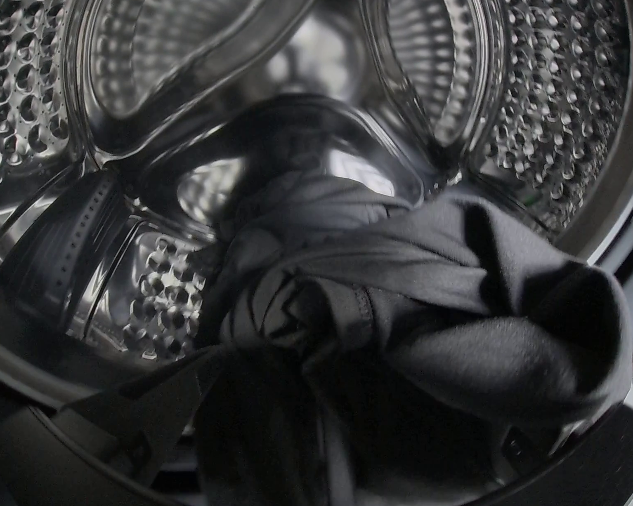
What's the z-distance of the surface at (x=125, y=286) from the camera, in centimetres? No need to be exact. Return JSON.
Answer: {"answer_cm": 15}
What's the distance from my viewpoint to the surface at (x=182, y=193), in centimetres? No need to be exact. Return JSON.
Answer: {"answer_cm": 22}
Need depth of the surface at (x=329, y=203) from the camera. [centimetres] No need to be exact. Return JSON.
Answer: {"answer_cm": 16}
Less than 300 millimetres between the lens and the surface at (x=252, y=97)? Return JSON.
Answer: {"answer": true}
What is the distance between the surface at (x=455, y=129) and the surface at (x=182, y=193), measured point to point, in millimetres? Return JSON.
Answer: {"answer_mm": 377}
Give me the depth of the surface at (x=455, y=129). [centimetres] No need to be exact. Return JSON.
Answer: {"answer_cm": 24}
